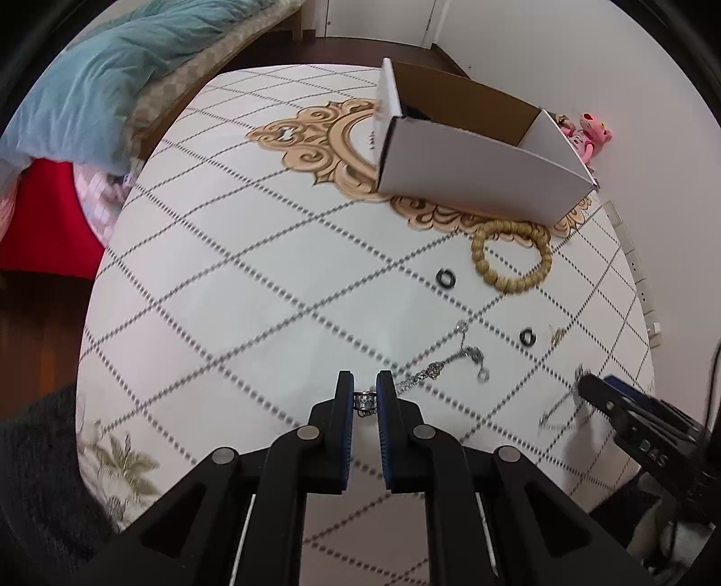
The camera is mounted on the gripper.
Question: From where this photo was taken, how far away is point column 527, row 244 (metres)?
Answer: 0.203

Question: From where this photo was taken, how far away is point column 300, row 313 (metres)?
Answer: 0.157

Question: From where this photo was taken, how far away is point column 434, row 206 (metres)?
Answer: 0.200

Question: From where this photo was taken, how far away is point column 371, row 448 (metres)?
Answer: 0.136

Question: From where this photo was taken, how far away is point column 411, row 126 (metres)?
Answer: 0.136

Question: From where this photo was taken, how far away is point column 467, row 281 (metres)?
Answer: 0.181

